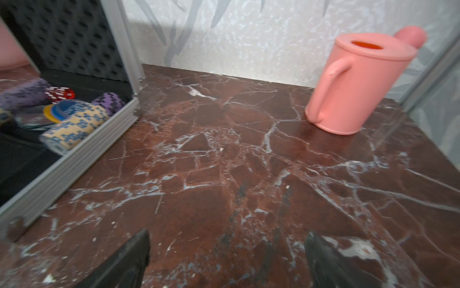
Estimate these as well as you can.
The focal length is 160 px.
<question>Would the gripper still be short of the poker set case seen at x=72, y=36 after advancing 16 in in the direction it points?</question>
<answer>no</answer>
<question>How far should the hand move laterally to line up with the poker set case seen at x=72, y=36 (inches)?</question>
<answer>9.4 in to the left</answer>
